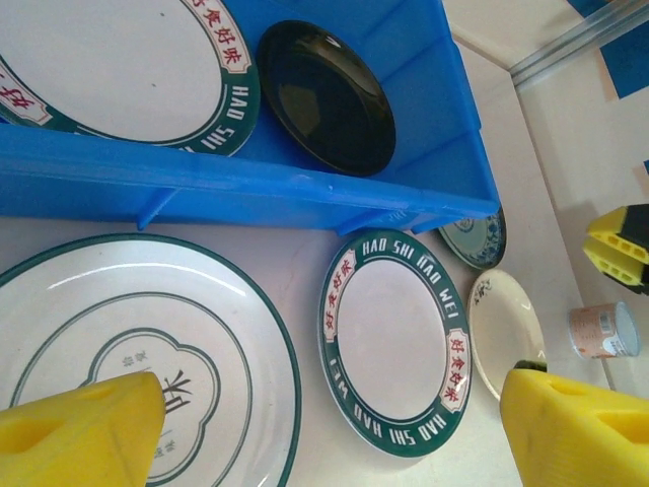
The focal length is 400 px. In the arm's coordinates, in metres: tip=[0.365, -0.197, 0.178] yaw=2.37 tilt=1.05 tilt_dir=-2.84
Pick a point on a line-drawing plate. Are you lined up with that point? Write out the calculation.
Line-drawing plate: pixel (132, 345)
Spot straight below the gripper: (141, 407)
Error right in the image ≈ -0.010 m
Error up in the image ≈ 0.031 m
Image right, in the arm's axes = (cos(yaw), sin(yaw)) = (cos(2.37), sin(2.37)) = (-0.717, 0.697)
Image up, in the arm's axes = (-sin(yaw), cos(yaw)) = (-0.697, -0.717)
Move = error right × image right + error up × image up = -0.010 × (-0.717, 0.697) + 0.031 × (-0.697, -0.717) = (-0.014, -0.029) m
Goal = tip + move = (0.365, -0.197) + (-0.014, -0.029) = (0.351, -0.226) m
Length of the move = √((-0.014)² + (-0.029)²) = 0.032 m
Lined up (within 0.02 m)? 0.032 ≥ 0.02, so no
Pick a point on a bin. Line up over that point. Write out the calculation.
Bin: pixel (254, 188)
Spot straight below the gripper: (141, 407)
Error right in the image ≈ 0.008 m
Error up in the image ≈ 0.089 m
Image right, in the arm's axes = (cos(yaw), sin(yaw)) = (cos(2.37), sin(2.37)) = (-0.717, 0.697)
Image up, in the arm's axes = (-sin(yaw), cos(yaw)) = (-0.697, -0.717)
Move = error right × image right + error up × image up = 0.008 × (-0.717, 0.697) + 0.089 × (-0.697, -0.717) = (-0.068, -0.058) m
Goal = tip + move = (0.365, -0.197) + (-0.068, -0.058) = (0.297, -0.255) m
Length of the move = √((-0.068)² + (-0.058)²) = 0.089 m
Already lined up (within 0.02 m)? 0.089 ≥ 0.02, so no
